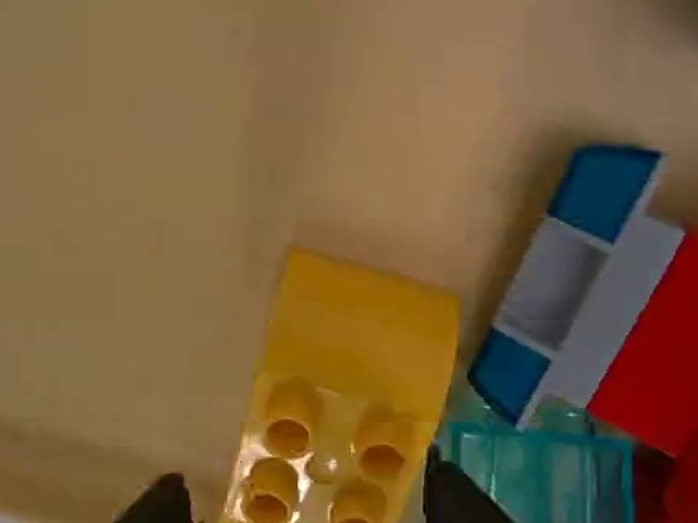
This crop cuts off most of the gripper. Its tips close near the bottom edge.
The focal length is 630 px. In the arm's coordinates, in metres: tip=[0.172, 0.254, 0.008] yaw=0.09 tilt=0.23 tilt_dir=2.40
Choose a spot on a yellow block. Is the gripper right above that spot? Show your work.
Yellow block: pixel (344, 407)
Where the gripper would land: (321, 446)
Gap right in the image ≈ 0.004 m
Gap up in the image ≈ 0.008 m
Image right, in the arm's axes = (cos(yaw), sin(yaw)) = (cos(0.09), sin(0.09)) = (0.996, 0.090)
Image up, in the arm's axes = (-sin(yaw), cos(yaw)) = (-0.090, 0.996)
Move = gap right * image right + gap up * image up = 0.004 * (0.996, 0.090) + 0.008 * (-0.090, 0.996) = (0.003, 0.008) m
New position = tip + move = (0.172, 0.254) + (0.003, 0.008) = (0.175, 0.262) m
Length of the move = sqrt(0.003^2 + 0.008^2) = 0.009 m
Lined up (within 0.02 m)? 0.009 < 0.02, so yes
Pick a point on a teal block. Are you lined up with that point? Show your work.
Teal block: pixel (548, 501)
Where the gripper would land: (321, 446)
Gap right in the image ≈ 0.041 m
Gap up in the image ≈ -0.013 m
Image right, in the arm's axes = (cos(yaw), sin(yaw)) = (cos(0.09), sin(0.09)) = (0.996, 0.090)
Image up, in the arm's axes = (-sin(yaw), cos(yaw)) = (-0.090, 0.996)
Move = gap right * image right + gap up * image up = 0.041 * (0.996, 0.090) + (-0.013) * (-0.090, 0.996) = (0.042, -0.009) m
New position = tip + move = (0.172, 0.254) + (0.042, -0.009) = (0.214, 0.245) m
Length of the move = sqrt(0.042^2 + (-0.009)^2) = 0.043 m
Lined up (within 0.02 m)? 0.043 >= 0.02, so no
